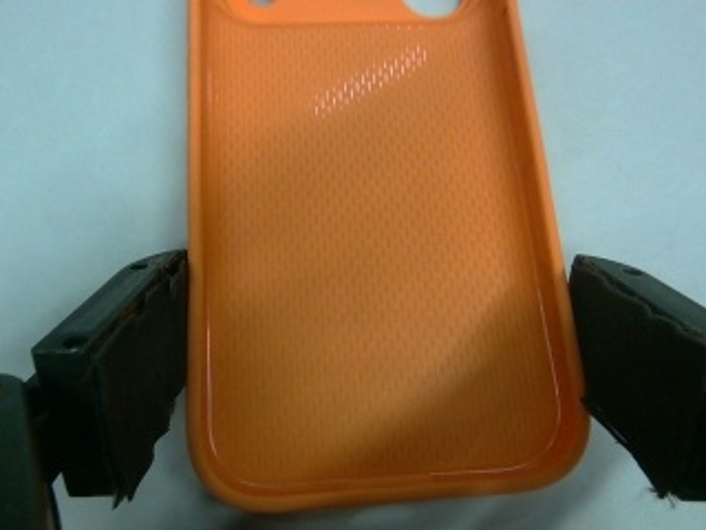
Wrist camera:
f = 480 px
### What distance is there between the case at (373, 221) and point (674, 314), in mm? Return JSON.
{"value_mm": 53}

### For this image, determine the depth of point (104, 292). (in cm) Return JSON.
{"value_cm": 7.4}

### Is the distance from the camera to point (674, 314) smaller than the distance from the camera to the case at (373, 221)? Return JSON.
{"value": true}

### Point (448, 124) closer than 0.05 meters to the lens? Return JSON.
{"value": false}

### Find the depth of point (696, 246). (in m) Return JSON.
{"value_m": 0.114}

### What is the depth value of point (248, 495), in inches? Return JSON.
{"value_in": 3.2}

